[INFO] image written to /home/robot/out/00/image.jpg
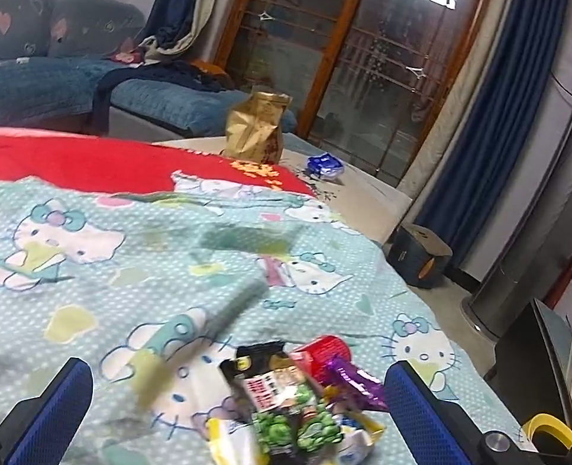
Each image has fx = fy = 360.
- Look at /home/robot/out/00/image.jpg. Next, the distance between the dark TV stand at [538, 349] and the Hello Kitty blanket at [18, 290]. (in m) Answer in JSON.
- {"answer_m": 1.36}
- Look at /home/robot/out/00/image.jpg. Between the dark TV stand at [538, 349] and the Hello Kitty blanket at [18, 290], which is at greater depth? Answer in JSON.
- {"answer": "dark TV stand"}
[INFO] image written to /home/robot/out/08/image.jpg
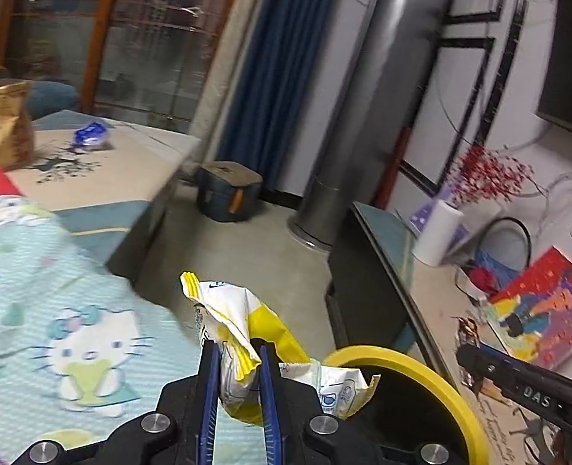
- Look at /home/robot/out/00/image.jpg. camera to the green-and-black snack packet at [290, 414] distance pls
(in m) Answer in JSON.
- {"answer_m": 0.18}
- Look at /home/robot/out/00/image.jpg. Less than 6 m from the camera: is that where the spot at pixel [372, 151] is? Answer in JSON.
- {"answer": true}
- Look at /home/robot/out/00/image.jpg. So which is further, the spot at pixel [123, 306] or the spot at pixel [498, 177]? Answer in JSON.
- {"answer": "spot at pixel [498, 177]"}
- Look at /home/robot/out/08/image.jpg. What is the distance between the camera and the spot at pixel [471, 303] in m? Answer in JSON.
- {"answer_m": 0.96}
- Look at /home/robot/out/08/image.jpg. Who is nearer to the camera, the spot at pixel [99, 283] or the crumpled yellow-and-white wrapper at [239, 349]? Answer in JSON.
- {"answer": "crumpled yellow-and-white wrapper at [239, 349]"}
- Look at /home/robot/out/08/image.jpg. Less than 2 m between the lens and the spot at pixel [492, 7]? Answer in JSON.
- {"answer": true}
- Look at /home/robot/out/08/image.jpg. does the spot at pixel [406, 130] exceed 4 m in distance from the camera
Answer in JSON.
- {"answer": false}
